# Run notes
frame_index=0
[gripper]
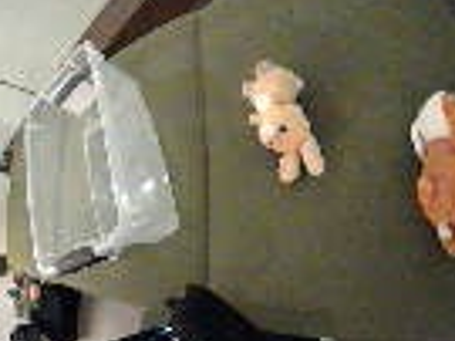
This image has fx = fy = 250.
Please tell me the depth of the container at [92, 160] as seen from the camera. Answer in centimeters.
Maybe 66.9 centimetres.

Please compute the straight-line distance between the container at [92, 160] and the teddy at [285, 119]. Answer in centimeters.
Around 55.1 centimetres, point to point.

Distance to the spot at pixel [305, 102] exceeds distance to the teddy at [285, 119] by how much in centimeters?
7.2 centimetres farther.

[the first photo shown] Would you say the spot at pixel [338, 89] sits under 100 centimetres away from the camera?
Yes

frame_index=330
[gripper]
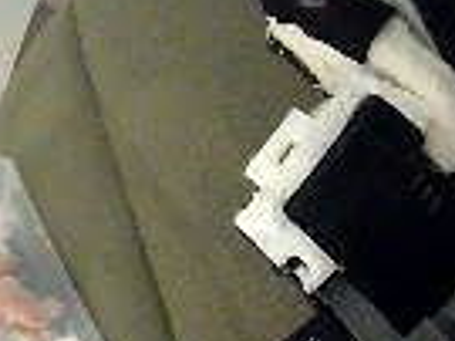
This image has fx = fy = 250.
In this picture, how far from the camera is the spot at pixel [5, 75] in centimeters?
Estimated at 257.9 centimetres.

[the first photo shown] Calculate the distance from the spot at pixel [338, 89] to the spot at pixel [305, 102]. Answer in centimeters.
6.3 centimetres

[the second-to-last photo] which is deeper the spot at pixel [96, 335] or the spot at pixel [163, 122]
The spot at pixel [96, 335], I'd say.

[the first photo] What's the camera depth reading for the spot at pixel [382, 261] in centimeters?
It's 34.5 centimetres away.

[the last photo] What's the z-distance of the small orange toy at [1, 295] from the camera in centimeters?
Roughly 14.6 centimetres.

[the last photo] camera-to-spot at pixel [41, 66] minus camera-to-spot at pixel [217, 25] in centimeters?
The gap is 10.2 centimetres.

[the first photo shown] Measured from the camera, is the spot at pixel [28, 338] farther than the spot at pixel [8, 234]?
Yes

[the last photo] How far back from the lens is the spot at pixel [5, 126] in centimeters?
It's roughly 33.8 centimetres from the lens.

